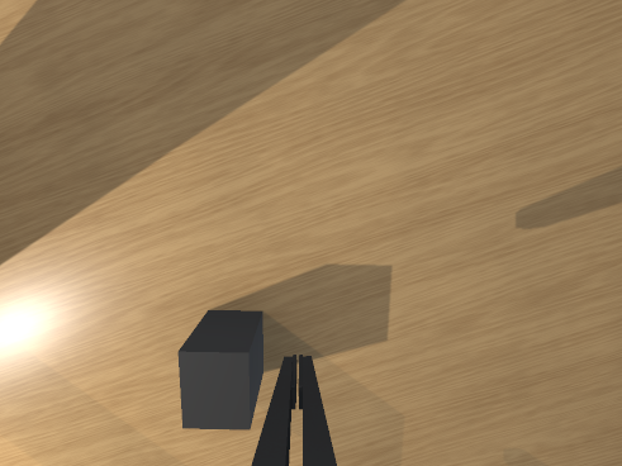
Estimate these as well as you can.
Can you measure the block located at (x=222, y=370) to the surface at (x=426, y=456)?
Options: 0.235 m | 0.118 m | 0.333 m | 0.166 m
0.166 m
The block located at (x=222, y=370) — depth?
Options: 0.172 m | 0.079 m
0.172 m
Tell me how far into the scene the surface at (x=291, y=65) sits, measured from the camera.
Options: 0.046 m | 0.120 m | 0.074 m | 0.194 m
0.194 m
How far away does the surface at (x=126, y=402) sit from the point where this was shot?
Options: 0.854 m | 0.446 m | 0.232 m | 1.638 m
0.232 m
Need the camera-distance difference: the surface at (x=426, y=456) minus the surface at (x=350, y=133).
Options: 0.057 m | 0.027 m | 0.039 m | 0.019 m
0.039 m
